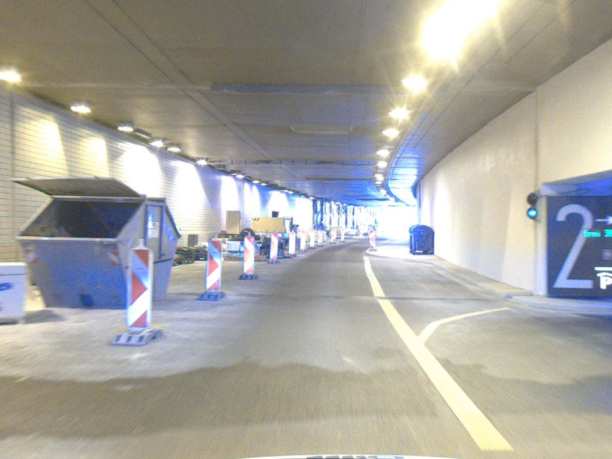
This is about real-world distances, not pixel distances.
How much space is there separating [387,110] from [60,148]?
8.63m

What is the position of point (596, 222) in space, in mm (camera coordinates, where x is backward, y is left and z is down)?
(-12631, -6028, -148)

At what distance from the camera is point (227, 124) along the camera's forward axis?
19142 millimetres

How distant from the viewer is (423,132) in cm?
1971

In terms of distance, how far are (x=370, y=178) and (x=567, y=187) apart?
26711mm

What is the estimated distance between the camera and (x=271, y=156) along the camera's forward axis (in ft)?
91.3

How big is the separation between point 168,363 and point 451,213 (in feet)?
65.6

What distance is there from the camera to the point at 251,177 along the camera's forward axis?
40170mm

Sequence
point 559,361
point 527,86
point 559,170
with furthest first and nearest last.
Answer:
point 527,86
point 559,170
point 559,361

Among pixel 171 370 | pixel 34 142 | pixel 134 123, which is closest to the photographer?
pixel 171 370

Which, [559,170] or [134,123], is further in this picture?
[134,123]

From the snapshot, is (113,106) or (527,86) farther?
(113,106)

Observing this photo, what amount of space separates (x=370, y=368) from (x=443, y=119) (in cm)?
1182

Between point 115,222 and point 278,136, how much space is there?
8791mm

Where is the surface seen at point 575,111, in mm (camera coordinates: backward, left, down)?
(-11365, -5024, -2103)

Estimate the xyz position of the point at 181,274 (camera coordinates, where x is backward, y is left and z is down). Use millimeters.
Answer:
(-19079, 3808, 1314)

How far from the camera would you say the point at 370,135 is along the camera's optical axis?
20.6 meters

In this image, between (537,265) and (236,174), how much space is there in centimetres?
2479

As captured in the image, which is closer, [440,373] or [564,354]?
[440,373]

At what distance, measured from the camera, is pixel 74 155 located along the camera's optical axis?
1721 centimetres

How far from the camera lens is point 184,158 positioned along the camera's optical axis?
27888 mm

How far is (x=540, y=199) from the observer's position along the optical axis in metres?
13.2

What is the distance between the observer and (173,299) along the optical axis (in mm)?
12774
